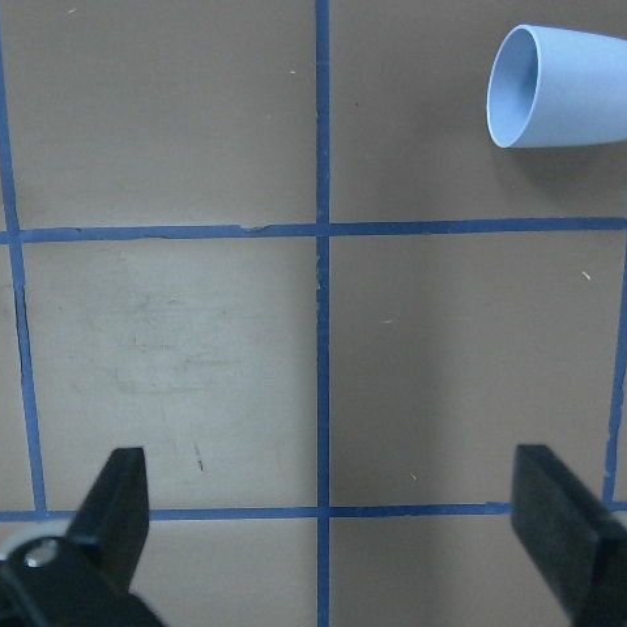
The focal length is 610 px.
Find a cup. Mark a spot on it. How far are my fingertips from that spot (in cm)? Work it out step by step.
Where the fingertips would meet: at (329, 459), depth ≈ 15.9 cm
Cup: at (566, 88), depth ≈ 37.8 cm
Forward = object depth - fingertip depth = 37.8 - 15.9 = 21.9 cm
Right of the fingertips ≈ 16.3 cm
Down from the fingertips ≈ -17.7 cm
Total distance = sqrt(forward^2 + right^2 + down^2) = sqrt(21.9^2 + 16.3^2 + (-17.7)^2) = 32.5 cm
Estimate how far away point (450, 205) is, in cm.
46.4
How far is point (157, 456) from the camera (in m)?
0.504
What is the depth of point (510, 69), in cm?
42.7
